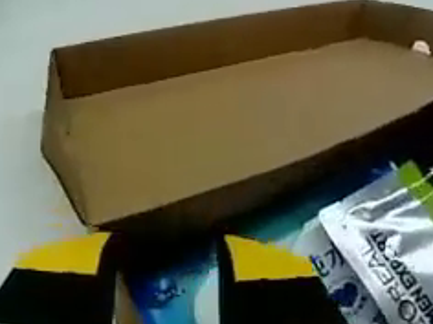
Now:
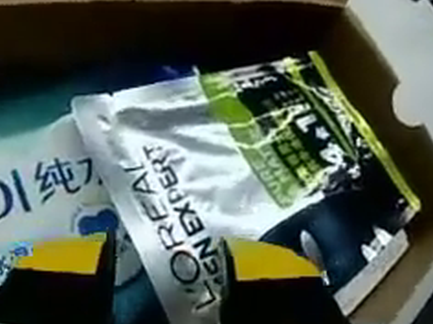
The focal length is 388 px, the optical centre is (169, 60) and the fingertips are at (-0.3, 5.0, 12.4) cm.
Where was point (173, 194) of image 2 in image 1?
[394, 263]
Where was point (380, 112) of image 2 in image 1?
out of view
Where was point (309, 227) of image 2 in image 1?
out of view
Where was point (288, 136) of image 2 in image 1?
out of view
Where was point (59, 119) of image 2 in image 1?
[306, 225]
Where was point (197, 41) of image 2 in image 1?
[386, 137]
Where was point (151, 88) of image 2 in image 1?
[368, 189]
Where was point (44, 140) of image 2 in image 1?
[299, 243]
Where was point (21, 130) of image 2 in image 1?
[277, 240]
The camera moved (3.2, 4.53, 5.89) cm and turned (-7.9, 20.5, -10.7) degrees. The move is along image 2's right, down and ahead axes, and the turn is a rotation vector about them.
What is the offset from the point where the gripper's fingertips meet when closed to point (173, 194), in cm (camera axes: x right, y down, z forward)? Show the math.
In image 1: (394, 263)
Lens distortion: too large to triangulate
Depth ≈ 13.6 cm
Right of the camera ≈ 0.1 cm
Down from the camera ≈ 4.9 cm
Offset = (right, down, depth) - fingertips = (0.1, 4.9, 13.6) - (-0.3, 5.0, 12.4) = (0.4, -0.1, 1.2) cm
Between the fingers? maybe
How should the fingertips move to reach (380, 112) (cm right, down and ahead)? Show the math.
In image 1: out of view, so can't triangulate
Depth ≈ 21.2 cm
Right of the camera ≈ 13.0 cm
Down from the camera ≈ 3.2 cm
Offset = (right, down, depth) - fingertips = (13.0, 3.2, 21.2) - (-0.3, 5.0, 12.4) = (13.3, -1.8, 8.8) cm
Between the fingers? no
